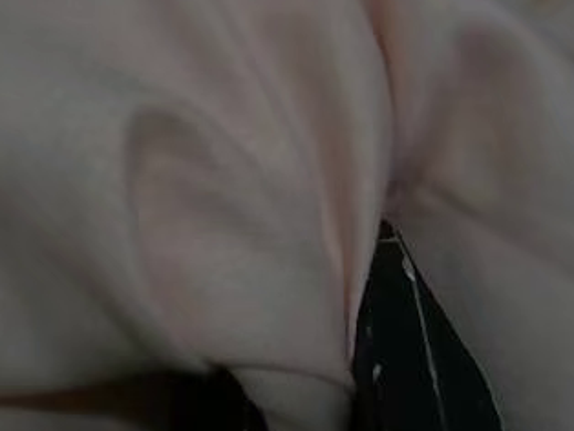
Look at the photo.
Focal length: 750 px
the pillow seen at (39, 189) ↔ point (448, 240) distance = 5.0 centimeters
point (569, 331) ↔ point (88, 105) distance = 5.4 centimeters
point (432, 415) ↔ point (64, 265) distance = 3.7 centimeters
